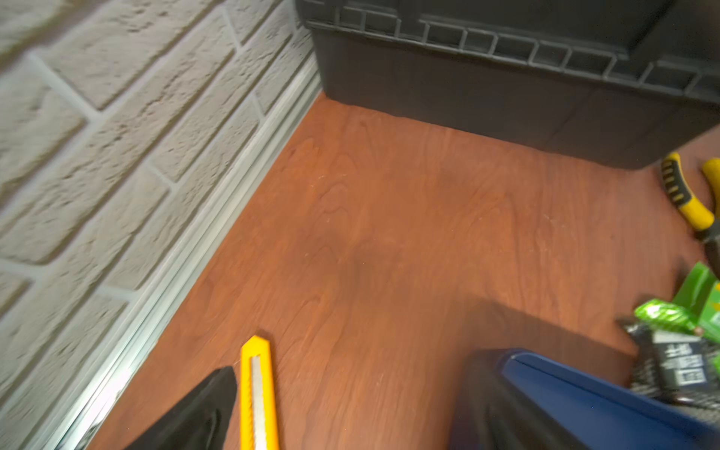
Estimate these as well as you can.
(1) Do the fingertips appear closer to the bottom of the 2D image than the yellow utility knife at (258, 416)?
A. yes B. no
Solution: B
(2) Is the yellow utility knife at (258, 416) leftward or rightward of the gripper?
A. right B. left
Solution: B
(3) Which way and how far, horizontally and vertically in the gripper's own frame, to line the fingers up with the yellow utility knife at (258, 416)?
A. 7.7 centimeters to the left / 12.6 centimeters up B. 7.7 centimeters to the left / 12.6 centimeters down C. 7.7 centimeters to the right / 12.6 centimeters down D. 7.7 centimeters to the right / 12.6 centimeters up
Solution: B
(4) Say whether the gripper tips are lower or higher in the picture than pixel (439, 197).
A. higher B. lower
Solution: B
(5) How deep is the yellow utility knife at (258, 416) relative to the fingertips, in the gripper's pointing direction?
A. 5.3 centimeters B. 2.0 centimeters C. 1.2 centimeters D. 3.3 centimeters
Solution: A
